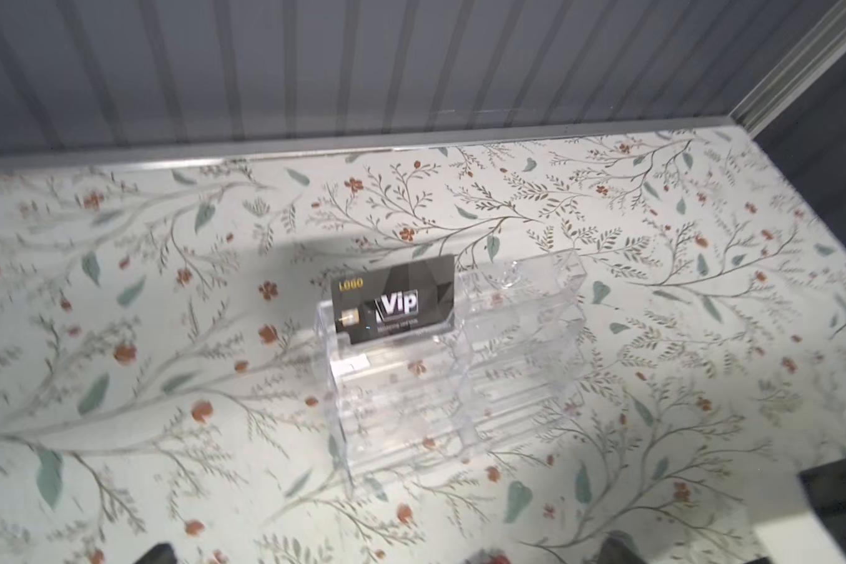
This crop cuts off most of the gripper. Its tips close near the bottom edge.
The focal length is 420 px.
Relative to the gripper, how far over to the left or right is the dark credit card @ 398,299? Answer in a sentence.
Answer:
The arm's lateral step to align the jaws with the dark credit card @ 398,299 is 1.0 cm right.
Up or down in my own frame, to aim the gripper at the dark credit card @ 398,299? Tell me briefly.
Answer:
Shift down.
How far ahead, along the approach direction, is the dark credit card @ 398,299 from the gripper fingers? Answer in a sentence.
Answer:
Along where the gripper points, the separation between its tips and the dark credit card @ 398,299 is 19.0 cm.
